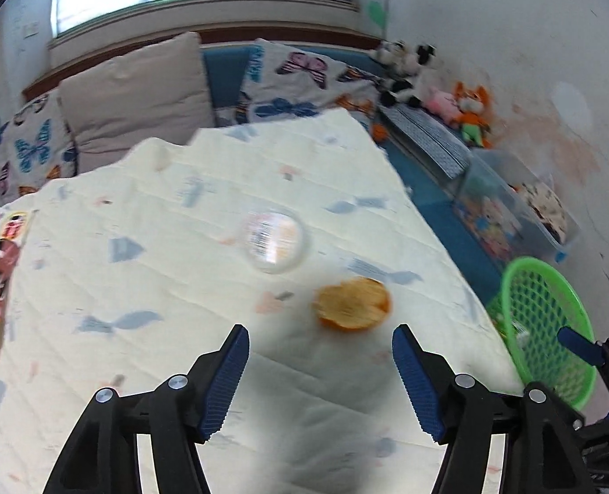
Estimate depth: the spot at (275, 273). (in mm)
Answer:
269 millimetres.
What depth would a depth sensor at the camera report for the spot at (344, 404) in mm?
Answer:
196 millimetres.
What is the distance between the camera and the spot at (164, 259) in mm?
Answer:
262 millimetres.
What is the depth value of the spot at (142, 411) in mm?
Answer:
61 millimetres.
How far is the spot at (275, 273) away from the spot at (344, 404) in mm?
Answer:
142 millimetres.
